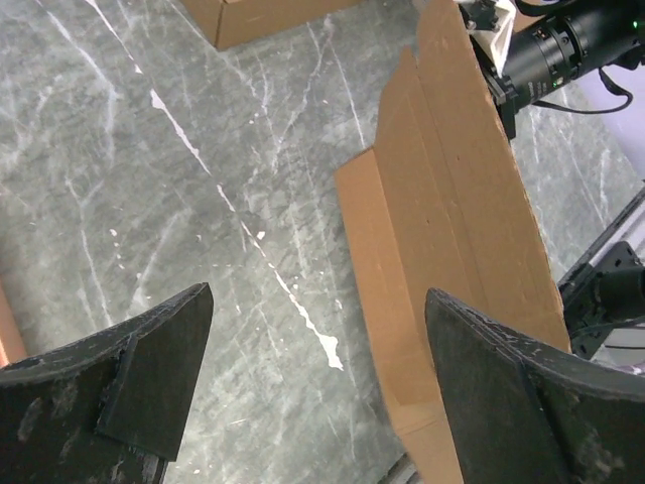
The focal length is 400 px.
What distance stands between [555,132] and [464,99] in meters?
0.462

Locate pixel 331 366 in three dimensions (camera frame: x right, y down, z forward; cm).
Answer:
(0.9, 11.7, 37.8)

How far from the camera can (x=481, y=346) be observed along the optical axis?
0.103 meters

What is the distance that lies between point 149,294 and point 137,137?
0.147 metres

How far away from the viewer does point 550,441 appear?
72 mm

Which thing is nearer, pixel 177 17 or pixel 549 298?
pixel 549 298

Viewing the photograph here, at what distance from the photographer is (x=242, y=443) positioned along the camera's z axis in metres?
0.334

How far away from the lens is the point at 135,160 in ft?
1.179

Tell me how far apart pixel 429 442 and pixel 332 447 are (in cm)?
10.1

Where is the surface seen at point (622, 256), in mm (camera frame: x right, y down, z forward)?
(430, 17, 557)

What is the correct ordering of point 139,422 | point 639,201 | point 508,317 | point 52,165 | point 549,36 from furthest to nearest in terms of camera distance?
point 639,201 > point 52,165 > point 549,36 > point 508,317 > point 139,422

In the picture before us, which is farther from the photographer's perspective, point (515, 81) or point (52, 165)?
point (52, 165)

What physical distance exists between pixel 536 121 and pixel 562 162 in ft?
0.235

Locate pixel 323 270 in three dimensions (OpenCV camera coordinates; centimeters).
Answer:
(0.2, 2.6, 39.8)

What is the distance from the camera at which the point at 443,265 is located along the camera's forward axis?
25.2 cm

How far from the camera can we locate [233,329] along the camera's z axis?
13.95 inches

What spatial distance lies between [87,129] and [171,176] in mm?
83

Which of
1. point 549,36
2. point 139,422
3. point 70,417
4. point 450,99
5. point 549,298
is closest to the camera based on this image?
point 70,417

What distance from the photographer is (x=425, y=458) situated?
0.297 m

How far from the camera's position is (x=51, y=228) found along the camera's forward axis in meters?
0.322

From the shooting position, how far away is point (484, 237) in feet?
0.703

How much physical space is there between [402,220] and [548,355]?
0.213m

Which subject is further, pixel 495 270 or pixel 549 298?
pixel 495 270
